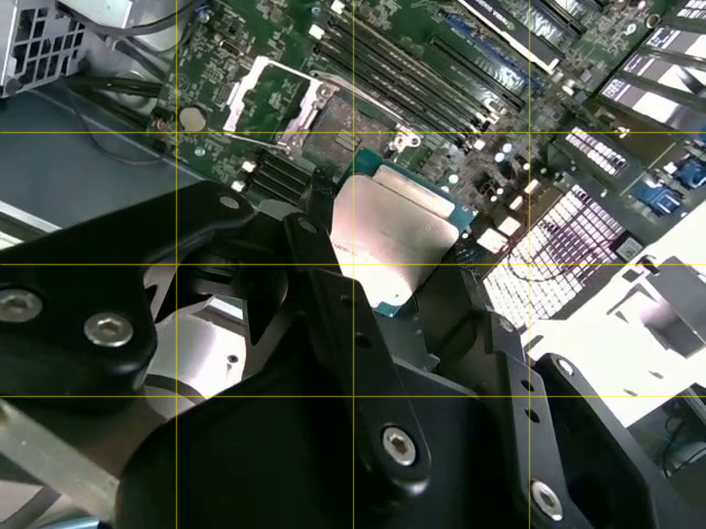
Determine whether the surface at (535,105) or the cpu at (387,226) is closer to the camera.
cpu at (387,226)
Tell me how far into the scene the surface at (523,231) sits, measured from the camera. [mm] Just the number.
369
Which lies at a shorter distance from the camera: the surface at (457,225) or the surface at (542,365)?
surface at (542,365)
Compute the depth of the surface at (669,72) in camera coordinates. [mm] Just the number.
334
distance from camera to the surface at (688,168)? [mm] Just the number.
251
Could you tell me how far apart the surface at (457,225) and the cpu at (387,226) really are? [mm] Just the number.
23
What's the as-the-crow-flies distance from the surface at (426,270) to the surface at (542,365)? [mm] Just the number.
53
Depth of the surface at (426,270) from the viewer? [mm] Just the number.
152
